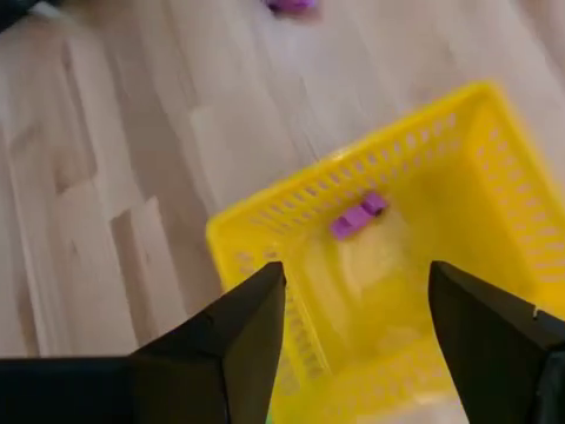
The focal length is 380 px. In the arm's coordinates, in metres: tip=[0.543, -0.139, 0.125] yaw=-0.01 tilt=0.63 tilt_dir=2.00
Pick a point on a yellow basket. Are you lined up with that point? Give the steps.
Yellow basket: at (414, 236)
Where the gripper would land if lowered straight down: (404, 281)
Gap right in the image ~ 0.007 m
Gap up in the image ~ 0.026 m
Image right, in the arm's axes = (cos(yaw), sin(yaw)) = (cos(-0.01), sin(-0.01)) = (1.000, -0.010)
Image up, in the arm's axes = (-sin(yaw), cos(yaw)) = (0.010, 1.000)
Move = gap right * image right + gap up * image up = 0.007 * (1.000, -0.010) + 0.026 * (0.010, 1.000) = (0.007, 0.026) m
New position = tip + move = (0.543, -0.139) + (0.007, 0.026) = (0.550, -0.113) m
Length of the move = sqrt(0.007**2 + 0.026**2) = 0.027 m
Lined up (within 0.02 m)? 0.027 >= 0.02, so no
